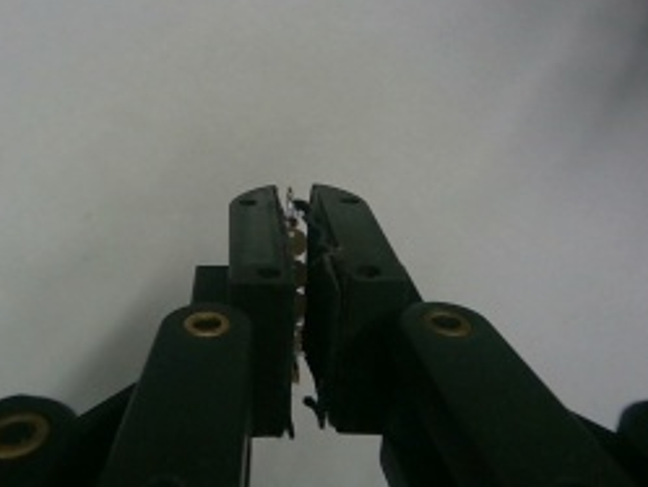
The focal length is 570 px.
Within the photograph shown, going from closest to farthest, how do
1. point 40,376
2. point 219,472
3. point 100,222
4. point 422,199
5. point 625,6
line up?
point 219,472, point 40,376, point 100,222, point 422,199, point 625,6

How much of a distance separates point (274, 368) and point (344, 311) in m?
0.013

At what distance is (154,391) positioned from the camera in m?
0.061

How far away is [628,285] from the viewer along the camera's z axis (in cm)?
18.3

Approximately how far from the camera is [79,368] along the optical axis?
0.139m

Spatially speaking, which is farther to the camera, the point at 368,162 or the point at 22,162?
the point at 368,162

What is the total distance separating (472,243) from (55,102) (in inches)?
5.44

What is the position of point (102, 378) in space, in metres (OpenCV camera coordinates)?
(-0.057, 0.035, 0.140)

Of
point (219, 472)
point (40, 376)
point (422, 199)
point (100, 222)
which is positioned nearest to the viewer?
point (219, 472)

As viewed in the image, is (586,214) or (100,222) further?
(586,214)

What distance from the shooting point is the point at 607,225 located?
0.625 ft

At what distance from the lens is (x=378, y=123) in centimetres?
19.1

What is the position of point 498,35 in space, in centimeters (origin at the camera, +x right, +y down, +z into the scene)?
(6.4, -7.8, 22.0)

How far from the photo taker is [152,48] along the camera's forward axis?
188 millimetres

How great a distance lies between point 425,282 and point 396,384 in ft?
0.300

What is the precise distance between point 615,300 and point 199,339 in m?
0.148

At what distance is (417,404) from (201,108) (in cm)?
13.7

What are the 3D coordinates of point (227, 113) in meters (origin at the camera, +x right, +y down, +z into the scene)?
(-0.032, -0.043, 0.182)

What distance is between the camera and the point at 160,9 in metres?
0.196

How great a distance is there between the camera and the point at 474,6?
224 mm

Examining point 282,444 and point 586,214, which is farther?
point 586,214

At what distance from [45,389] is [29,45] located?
0.385 ft

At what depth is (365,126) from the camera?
190 mm
